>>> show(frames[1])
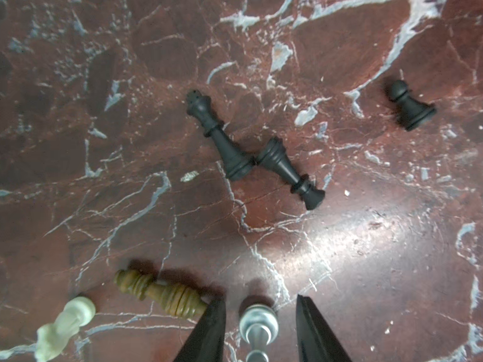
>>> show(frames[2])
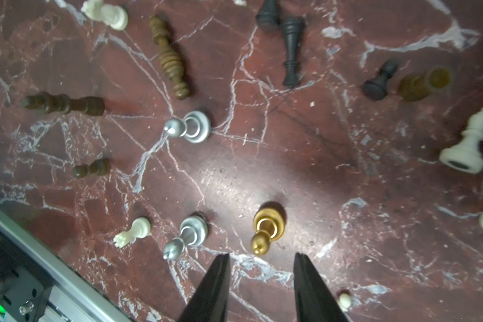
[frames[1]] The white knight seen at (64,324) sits 12.5 centimetres from the camera.
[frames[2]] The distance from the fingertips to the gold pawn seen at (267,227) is 6.2 centimetres.
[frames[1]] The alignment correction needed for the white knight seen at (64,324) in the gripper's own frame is 11.7 centimetres to the left and 3.8 centimetres down.
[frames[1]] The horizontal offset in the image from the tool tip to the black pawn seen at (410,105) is 7.5 centimetres to the right.
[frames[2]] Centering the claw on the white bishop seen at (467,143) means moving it 12.5 centimetres to the right and 3.4 centimetres up.
